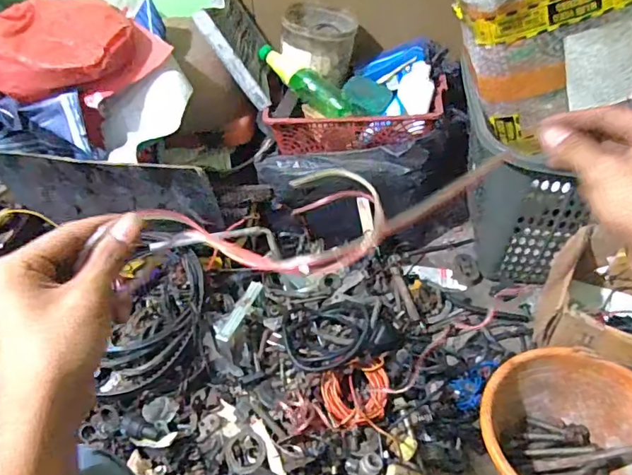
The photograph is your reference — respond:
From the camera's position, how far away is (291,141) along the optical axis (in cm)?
96.9

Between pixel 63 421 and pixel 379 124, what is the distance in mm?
780

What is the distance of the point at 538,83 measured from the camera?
78.7cm

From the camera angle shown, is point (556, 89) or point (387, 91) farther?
point (387, 91)

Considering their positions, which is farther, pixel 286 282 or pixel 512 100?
pixel 286 282

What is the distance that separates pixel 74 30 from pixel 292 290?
577mm

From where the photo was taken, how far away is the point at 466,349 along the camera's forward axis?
887 mm

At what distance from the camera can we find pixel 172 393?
32.02 inches

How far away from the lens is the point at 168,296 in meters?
0.87

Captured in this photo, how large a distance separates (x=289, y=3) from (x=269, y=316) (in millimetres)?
621

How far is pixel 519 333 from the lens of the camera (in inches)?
36.62

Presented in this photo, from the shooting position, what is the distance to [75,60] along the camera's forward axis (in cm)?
74.5

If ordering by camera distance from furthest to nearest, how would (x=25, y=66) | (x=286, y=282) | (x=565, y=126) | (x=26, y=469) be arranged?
(x=286, y=282) → (x=25, y=66) → (x=565, y=126) → (x=26, y=469)

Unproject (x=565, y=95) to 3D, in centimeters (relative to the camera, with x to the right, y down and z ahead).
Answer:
(39.0, -22.2, 79.4)

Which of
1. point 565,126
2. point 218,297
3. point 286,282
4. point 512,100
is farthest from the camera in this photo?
point 286,282

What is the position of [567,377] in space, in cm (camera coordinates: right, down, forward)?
(37.9, 21.0, 76.5)

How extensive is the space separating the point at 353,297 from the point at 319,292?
0.07m

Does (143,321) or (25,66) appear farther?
(143,321)

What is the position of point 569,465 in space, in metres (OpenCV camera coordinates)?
(0.366, 0.329, 0.733)

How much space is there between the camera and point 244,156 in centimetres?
102.9

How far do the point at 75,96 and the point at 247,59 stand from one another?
1.029 ft

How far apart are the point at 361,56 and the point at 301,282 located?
480 mm

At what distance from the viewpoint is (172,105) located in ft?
2.71
